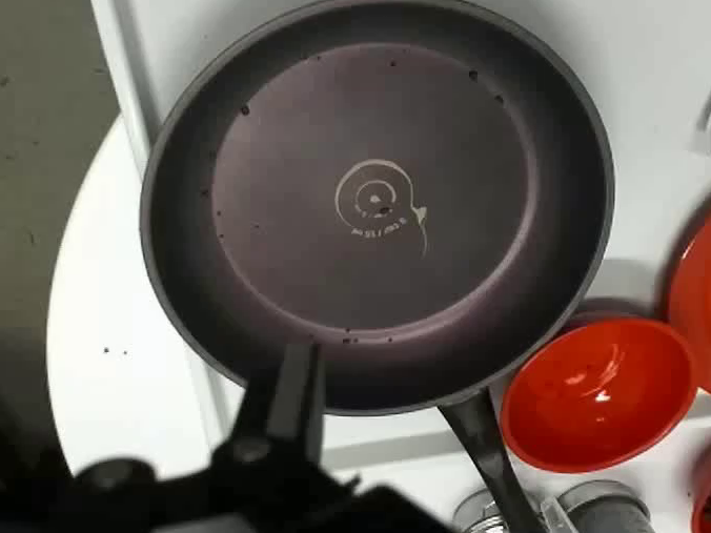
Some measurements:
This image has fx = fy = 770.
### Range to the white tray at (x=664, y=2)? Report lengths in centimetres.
51.1

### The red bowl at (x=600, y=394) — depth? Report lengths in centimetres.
65.2

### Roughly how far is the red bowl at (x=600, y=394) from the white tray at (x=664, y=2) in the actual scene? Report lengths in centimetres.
31.9

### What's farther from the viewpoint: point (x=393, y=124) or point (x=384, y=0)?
point (x=393, y=124)

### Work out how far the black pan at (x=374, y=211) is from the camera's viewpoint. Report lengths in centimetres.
56.5

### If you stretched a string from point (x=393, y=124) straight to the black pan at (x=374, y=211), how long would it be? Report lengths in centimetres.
6.7

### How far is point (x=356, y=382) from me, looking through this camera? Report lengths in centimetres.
60.0

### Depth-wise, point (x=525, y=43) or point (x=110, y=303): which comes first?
point (x=525, y=43)

